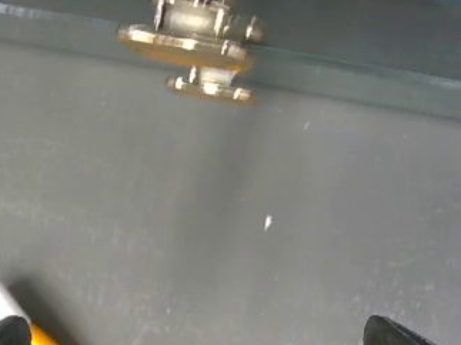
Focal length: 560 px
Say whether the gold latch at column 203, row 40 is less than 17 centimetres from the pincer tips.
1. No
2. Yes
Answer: 2
